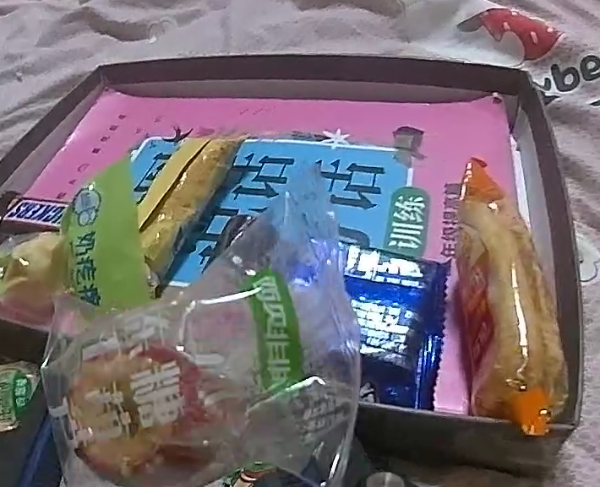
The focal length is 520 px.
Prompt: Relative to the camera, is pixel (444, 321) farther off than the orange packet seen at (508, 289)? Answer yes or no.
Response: yes

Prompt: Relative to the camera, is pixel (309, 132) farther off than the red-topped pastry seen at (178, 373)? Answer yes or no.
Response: yes

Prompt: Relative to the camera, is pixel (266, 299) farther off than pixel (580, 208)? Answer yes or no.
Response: no

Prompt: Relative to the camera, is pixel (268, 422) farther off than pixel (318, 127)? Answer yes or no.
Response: no

